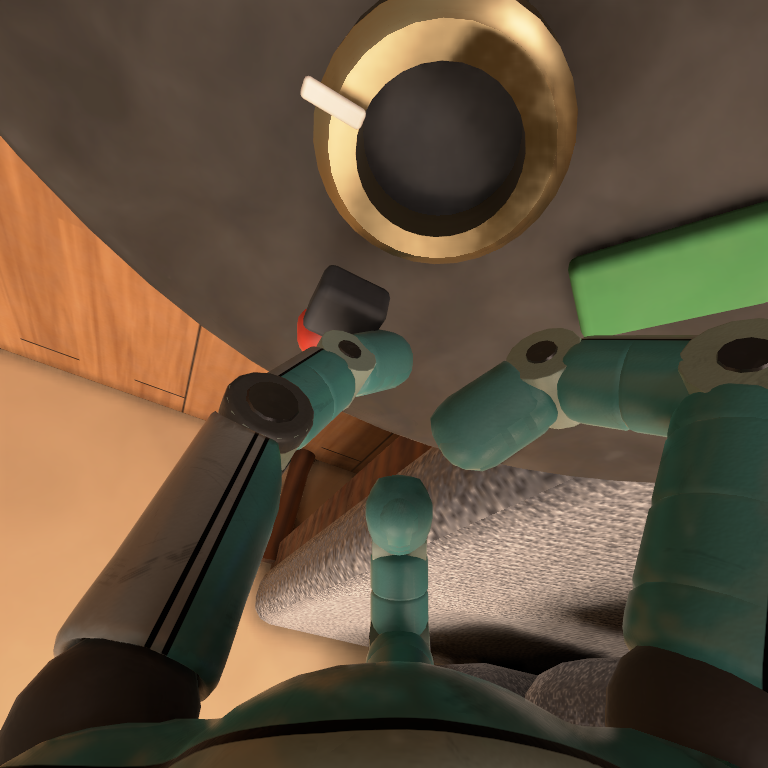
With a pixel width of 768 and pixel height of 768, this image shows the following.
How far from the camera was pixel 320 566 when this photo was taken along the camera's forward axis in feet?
2.241

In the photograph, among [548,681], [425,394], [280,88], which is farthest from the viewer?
[548,681]

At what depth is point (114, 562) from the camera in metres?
0.055

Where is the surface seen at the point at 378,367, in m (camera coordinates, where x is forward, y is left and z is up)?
(0.118, 0.002, 0.005)

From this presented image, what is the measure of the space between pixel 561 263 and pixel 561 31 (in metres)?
0.071

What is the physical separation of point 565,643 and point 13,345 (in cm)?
137.2

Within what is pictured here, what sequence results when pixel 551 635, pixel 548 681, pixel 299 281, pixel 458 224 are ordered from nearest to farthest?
1. pixel 458 224
2. pixel 299 281
3. pixel 548 681
4. pixel 551 635

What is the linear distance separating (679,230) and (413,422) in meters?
0.158

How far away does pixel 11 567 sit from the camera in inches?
34.21

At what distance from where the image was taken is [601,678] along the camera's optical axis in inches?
17.32

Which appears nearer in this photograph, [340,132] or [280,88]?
[340,132]

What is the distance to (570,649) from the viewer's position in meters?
0.755

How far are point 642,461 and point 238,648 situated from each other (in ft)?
3.371

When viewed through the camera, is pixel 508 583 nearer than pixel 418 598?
No

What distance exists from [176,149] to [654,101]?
14.8cm

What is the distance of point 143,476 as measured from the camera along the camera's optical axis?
3.490ft

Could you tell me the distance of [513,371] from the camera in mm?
90

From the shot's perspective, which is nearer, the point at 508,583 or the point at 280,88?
the point at 280,88

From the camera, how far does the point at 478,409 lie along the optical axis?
0.089 metres

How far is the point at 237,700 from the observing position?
0.921 metres

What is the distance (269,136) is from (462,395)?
10.8 cm

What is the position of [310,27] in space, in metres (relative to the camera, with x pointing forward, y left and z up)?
(0.114, 0.020, 0.096)

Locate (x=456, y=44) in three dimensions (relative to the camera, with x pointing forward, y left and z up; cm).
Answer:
(7.6, -1.3, 6.0)
